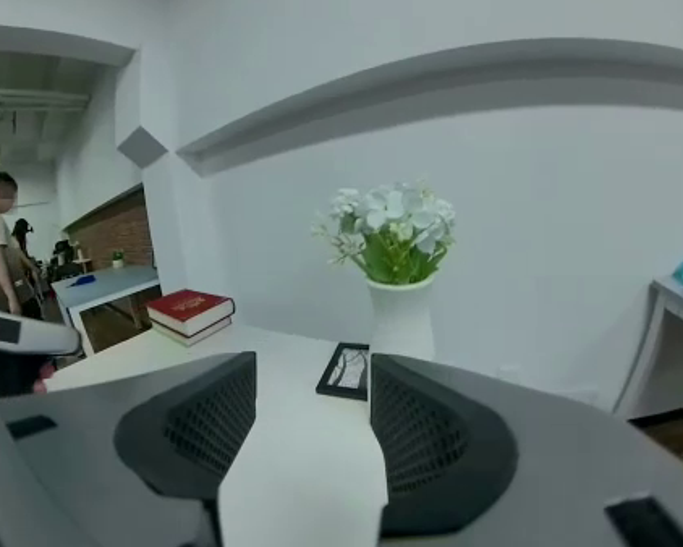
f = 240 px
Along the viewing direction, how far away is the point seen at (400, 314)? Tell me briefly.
The depth is 10.8 in.

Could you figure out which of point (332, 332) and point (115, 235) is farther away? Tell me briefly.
Point (115, 235) is the farther one.

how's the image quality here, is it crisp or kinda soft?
it's a bit soft and grainy, with wide-angle distortion bending the straight lines.

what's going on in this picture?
a gripper with two dark textured pads is over a white table holding a white vase of flowers, a black-framed picture and some red-covered books, with people in the background on the left.

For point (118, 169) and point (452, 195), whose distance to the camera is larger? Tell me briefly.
My answer is point (118, 169).

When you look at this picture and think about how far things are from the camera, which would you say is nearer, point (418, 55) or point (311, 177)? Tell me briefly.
point (418, 55)

